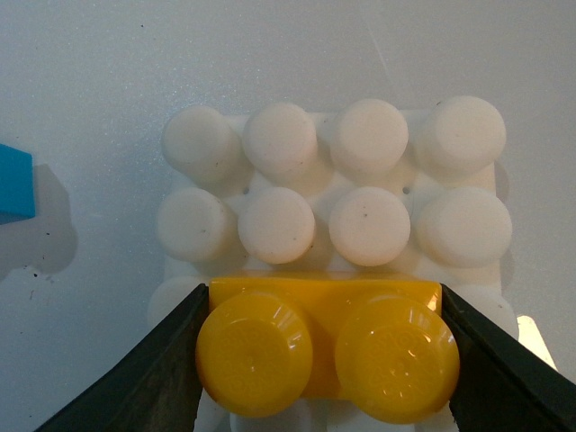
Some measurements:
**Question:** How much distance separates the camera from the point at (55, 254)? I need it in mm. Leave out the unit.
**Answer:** 158

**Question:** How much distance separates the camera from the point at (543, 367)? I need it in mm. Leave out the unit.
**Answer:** 68

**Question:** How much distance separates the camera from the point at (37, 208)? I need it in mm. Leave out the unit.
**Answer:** 162

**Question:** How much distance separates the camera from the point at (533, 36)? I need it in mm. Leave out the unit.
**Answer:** 143

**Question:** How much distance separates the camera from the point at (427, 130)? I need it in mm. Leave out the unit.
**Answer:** 112

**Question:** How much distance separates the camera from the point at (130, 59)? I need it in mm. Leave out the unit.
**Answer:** 167

